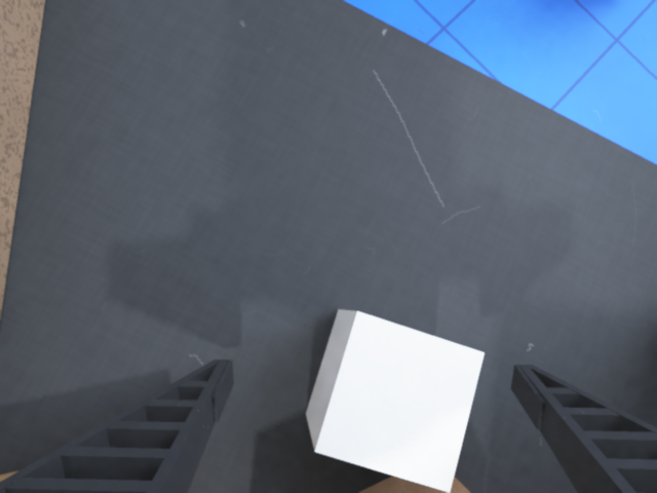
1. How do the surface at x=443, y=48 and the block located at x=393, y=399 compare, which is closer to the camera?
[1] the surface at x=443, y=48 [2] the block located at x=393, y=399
2
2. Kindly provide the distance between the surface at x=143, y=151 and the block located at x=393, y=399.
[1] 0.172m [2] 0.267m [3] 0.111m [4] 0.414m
3
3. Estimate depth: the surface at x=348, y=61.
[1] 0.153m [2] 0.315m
1
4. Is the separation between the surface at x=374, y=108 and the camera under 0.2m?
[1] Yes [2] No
1
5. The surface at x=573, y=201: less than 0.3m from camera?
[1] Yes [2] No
1
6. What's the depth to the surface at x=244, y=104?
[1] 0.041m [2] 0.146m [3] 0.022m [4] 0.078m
2
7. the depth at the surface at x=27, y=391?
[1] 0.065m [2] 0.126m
2
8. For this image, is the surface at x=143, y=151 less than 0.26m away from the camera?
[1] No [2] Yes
2
